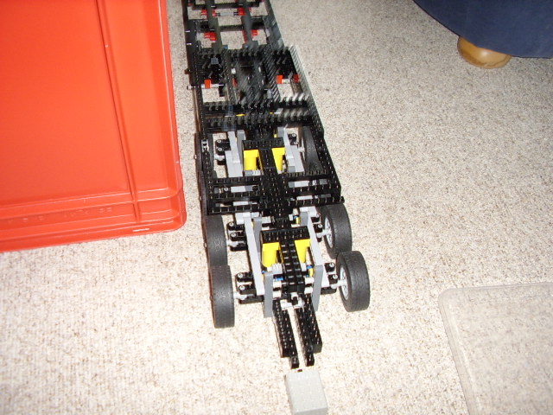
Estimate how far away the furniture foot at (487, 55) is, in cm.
91.0
